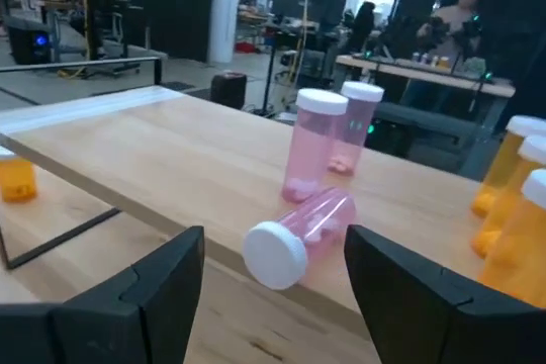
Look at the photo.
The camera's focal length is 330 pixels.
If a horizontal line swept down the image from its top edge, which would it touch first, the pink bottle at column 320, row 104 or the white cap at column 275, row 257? the pink bottle
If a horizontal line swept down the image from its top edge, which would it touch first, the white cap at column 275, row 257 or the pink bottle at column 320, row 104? the pink bottle
